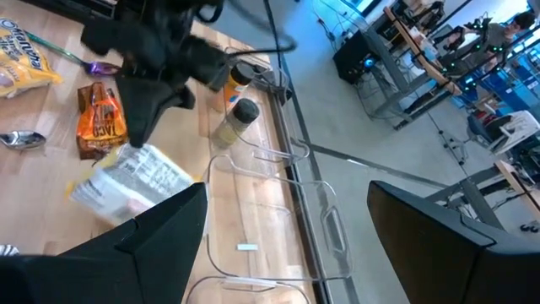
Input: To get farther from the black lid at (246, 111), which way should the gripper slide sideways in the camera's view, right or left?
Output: Right.
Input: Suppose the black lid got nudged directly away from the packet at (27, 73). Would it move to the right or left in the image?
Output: Right.
